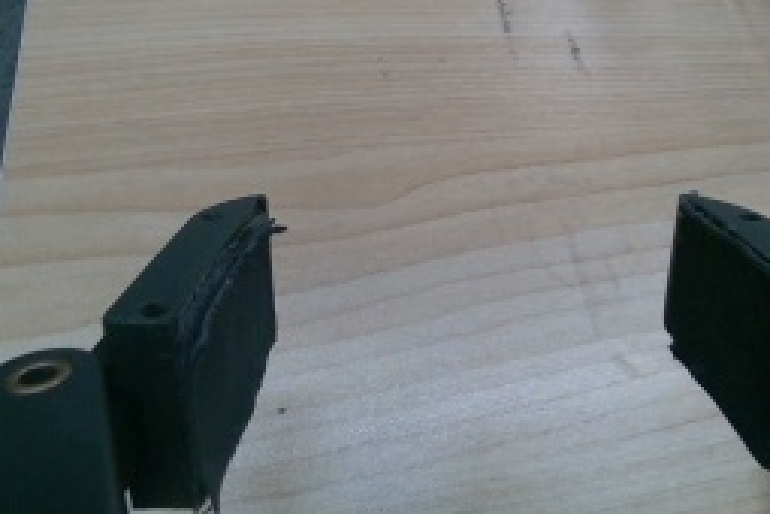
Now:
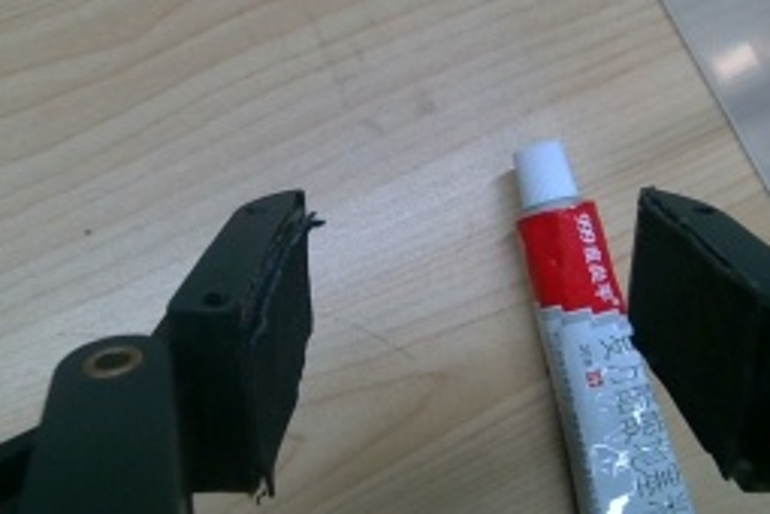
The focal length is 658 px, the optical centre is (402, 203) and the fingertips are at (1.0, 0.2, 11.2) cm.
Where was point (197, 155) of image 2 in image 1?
[424, 350]
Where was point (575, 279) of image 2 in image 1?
out of view
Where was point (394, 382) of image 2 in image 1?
out of view
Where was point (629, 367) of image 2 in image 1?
out of view
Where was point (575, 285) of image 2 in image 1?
out of view
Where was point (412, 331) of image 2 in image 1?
out of view
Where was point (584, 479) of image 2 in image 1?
out of view
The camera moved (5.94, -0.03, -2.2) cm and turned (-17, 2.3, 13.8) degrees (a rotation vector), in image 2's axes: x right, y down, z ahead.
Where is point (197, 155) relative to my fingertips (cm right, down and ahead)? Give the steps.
In image 1: (424, 350)
Lens distortion: small
With the camera's turn undone = (424, 350) rotated by (17, -2.3, -13.8) degrees = (408, 148)
Shift in x = 408 - 197 = 211 px
Pixels from centre = 408 - 402 = 6 px
Depth = (focal length * move right - pixels from centre * move ahead) / shift = (658 * 5.94 - 6 * (-2.2)) / 211 = (3908.52 - (-13.2)) / 211 = 3921.72 / 211 = 18.6 cm
Right of the camera = (x - centre x) * depth / focal length = (197 - 402) * 18.6 / 658 = -5.8 cm
Down from the camera = (y - centre y) * depth / focal length = (155 - 203) * 18.6 / 658 = -1.4 cm
Offset = (right, down, depth) - fingertips = (-5.8, -1.4, 18.6) - (1.0, 0.2, 11.2) = (-6.8, -1.6, 7.4) cm
Between the fingers? no
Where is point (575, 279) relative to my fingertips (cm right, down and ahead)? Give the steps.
In image 1: out of view, so can't triangulate
Depth ~ 16.2 cm
Right of the camera = (x - centre x) * depth / focal length = (575 - 402) * 16.2 / 658 = 4.3 cm
Down from the camera = (y - centre y) * depth / focal length = (279 - 203) * 16.2 / 658 = 1.9 cm
Offset = (right, down, depth) - fingertips = (4.3, 1.9, 16.2) - (1.0, 0.2, 11.2) = (3.3, 1.7, 5.0) cm
Between the fingers? no
